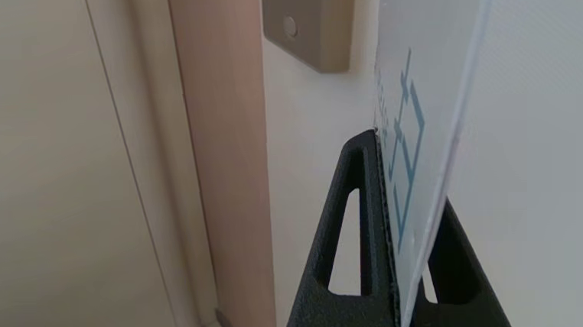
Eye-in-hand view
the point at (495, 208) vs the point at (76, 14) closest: The point at (495, 208).
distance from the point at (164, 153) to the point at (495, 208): 63.0 cm.
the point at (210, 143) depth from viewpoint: 76.4 cm.
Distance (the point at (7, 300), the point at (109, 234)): 16.5 cm.
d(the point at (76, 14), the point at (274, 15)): 37.4 cm.
